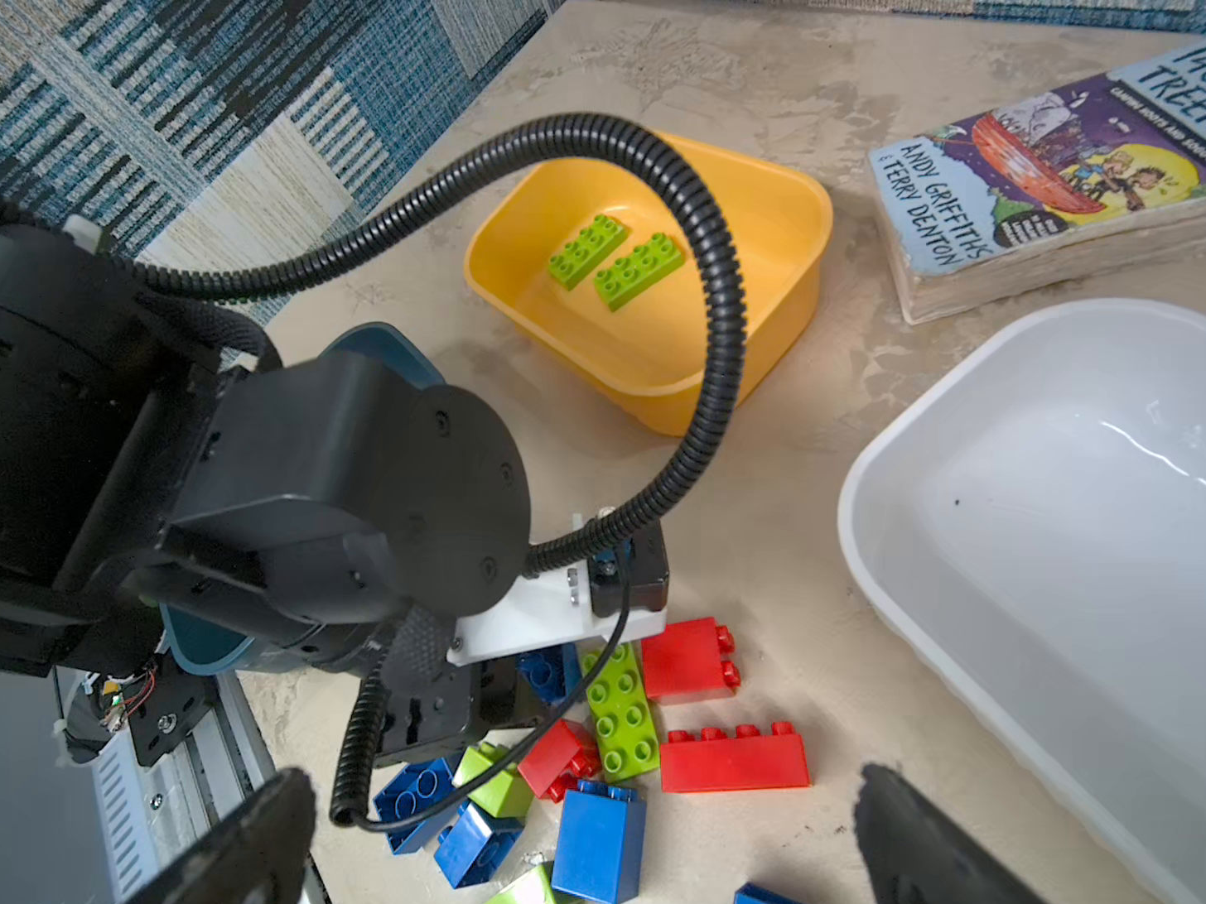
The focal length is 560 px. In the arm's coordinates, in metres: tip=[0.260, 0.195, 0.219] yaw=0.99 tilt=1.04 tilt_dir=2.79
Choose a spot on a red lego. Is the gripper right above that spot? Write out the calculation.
Red lego: at (707, 763)
Spot straight below the gripper: (749, 835)
Error right in the picture ≈ -0.011 m
Error up in the picture ≈ 0.026 m
Picture right, in the arm's axes = (cos(yaw), sin(yaw)) = (cos(0.99), sin(0.99)) = (0.549, 0.836)
Picture up, in the arm's axes = (-sin(yaw), cos(yaw)) = (-0.836, 0.549)
Move = error right × picture right + error up × picture up = -0.011 × (0.549, 0.836) + 0.026 × (-0.836, 0.549) = (-0.028, 0.005) m
Target = tip + move = (0.260, 0.195) + (-0.028, 0.005) = (0.232, 0.200) m
Length of the move = √((-0.028)² + 0.005²) = 0.028 m
Lined up (within 0.02 m)? 0.028 ≥ 0.02, so no
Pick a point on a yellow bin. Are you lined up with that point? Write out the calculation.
Yellow bin: at (635, 349)
Spot straight below the gripper: (749, 835)
Error right in the picture ≈ -0.040 m
Error up in the picture ≈ 0.291 m
Picture right, in the arm's axes = (cos(yaw), sin(yaw)) = (cos(0.99), sin(0.99)) = (0.549, 0.836)
Picture up, in the arm's axes = (-sin(yaw), cos(yaw)) = (-0.836, 0.549)
Move = error right × picture right + error up × picture up = -0.040 × (0.549, 0.836) + 0.291 × (-0.836, 0.549) = (-0.265, 0.126) m
Target = tip + move = (0.260, 0.195) + (-0.265, 0.126) = (-0.005, 0.321) m
Length of the move = √((-0.265)² + 0.126²) = 0.293 m
Lined up (within 0.02 m)? 0.293 ≥ 0.02, so no
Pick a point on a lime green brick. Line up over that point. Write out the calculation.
Lime green brick: at (603, 236)
Spot straight below the gripper: (749, 835)
Error right in the picture ≈ -0.058 m
Error up in the picture ≈ 0.402 m
Picture right, in the arm's axes = (cos(yaw), sin(yaw)) = (cos(0.99), sin(0.99)) = (0.549, 0.836)
Picture up, in the arm's axes = (-sin(yaw), cos(yaw)) = (-0.836, 0.549)
Move = error right × picture right + error up × picture up = -0.058 × (0.549, 0.836) + 0.402 × (-0.836, 0.549) = (-0.368, 0.172) m
Target = tip + move = (0.260, 0.195) + (-0.368, 0.172) = (-0.108, 0.367) m
Length of the move = √((-0.368)² + 0.172²) = 0.406 m
Lined up before the move (within 0.02 m)? 0.406 ≥ 0.02, so no
